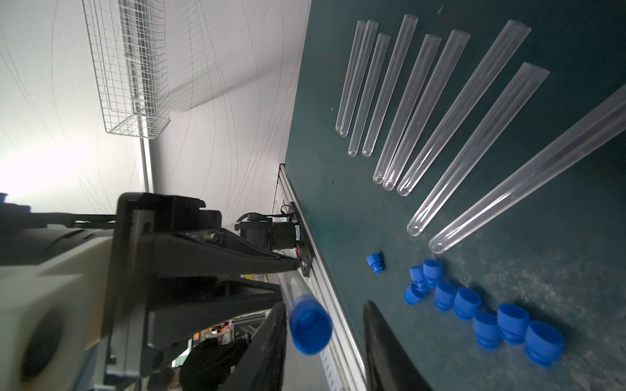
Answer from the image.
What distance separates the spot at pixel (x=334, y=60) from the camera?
Approx. 0.430 m.
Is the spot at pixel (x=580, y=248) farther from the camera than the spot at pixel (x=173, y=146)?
No.
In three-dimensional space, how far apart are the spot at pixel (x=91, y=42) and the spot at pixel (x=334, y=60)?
Approx. 0.542 m.
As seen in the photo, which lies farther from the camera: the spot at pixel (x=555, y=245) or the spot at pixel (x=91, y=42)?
The spot at pixel (x=91, y=42).
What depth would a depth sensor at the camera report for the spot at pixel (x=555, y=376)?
Approx. 0.131 m.
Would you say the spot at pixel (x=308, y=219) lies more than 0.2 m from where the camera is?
Yes.
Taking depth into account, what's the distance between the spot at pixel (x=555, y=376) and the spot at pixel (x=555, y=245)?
Approx. 0.073 m.
